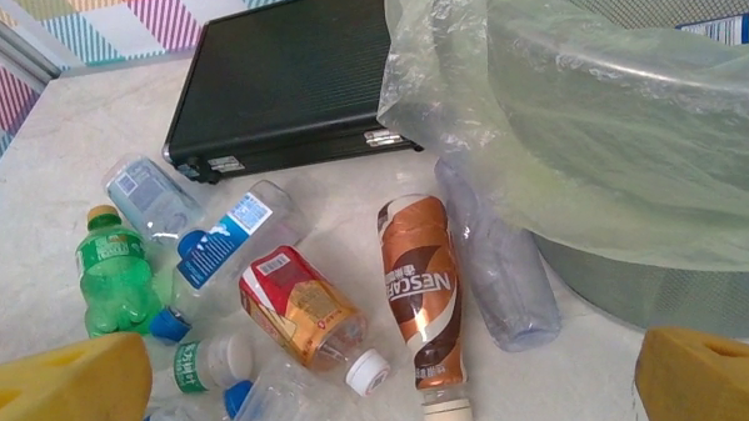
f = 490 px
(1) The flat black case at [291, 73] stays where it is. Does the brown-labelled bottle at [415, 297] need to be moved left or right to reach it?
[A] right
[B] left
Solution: [B] left
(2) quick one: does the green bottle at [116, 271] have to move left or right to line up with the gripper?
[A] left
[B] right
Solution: [B] right
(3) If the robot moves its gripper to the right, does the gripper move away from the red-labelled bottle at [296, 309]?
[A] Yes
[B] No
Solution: [A] Yes
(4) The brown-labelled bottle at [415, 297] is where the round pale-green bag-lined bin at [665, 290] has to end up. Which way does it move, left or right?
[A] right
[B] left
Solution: [B] left
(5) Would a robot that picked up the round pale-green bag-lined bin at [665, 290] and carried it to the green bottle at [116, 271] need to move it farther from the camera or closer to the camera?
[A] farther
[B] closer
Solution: [A] farther
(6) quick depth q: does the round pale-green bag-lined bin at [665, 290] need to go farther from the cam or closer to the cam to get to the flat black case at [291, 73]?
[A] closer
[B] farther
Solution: [B] farther
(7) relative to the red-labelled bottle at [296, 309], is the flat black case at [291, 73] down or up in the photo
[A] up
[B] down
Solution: [A] up
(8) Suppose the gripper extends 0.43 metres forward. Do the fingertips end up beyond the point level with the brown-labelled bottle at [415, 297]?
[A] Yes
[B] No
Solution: [A] Yes
